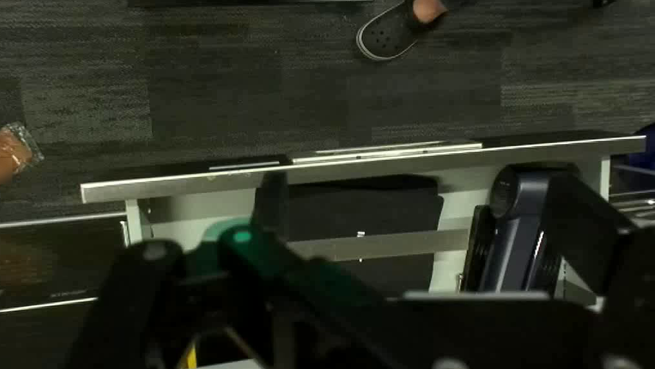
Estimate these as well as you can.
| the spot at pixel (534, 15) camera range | 138.2 cm |
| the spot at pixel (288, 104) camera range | 127.4 cm |
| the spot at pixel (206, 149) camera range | 125.2 cm |
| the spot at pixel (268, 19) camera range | 123.6 cm |
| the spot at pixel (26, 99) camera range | 116.1 cm |
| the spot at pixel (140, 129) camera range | 121.7 cm |
